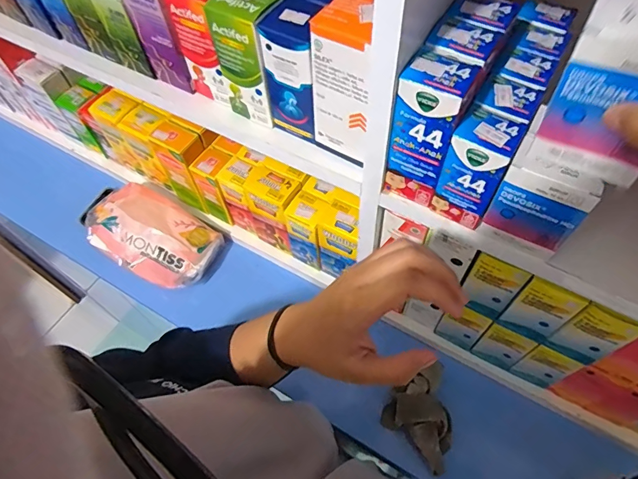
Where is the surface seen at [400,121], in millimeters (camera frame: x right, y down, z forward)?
(58, -84, 305)

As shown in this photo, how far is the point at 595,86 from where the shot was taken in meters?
0.207

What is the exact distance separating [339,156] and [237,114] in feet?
0.389

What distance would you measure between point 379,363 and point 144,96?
1.259ft

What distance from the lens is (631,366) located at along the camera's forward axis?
395 millimetres

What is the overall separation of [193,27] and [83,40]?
196mm

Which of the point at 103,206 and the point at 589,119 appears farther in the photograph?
the point at 103,206

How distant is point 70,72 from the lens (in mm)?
679

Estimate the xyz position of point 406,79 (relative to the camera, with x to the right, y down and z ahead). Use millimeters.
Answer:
(56, -103, 278)

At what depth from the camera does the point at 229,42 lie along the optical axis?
357 millimetres

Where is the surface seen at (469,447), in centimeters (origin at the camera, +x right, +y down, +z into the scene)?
(30.5, 42.1, 87.0)

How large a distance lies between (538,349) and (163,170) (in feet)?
1.791

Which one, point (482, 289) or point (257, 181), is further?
point (257, 181)

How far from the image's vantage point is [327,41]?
30.7 cm

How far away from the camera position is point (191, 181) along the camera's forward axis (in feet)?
2.000

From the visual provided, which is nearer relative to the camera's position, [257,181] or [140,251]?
[257,181]

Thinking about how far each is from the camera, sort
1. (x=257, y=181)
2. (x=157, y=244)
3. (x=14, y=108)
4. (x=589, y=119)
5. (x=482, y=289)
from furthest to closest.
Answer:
(x=14, y=108), (x=157, y=244), (x=257, y=181), (x=482, y=289), (x=589, y=119)

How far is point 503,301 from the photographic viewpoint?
41.8 cm

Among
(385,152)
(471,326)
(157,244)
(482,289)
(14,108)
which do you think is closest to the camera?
(385,152)

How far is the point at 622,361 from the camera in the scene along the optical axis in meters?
0.395

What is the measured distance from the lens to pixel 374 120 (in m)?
0.316

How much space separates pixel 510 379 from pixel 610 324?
0.207m

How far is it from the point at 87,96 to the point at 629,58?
727mm
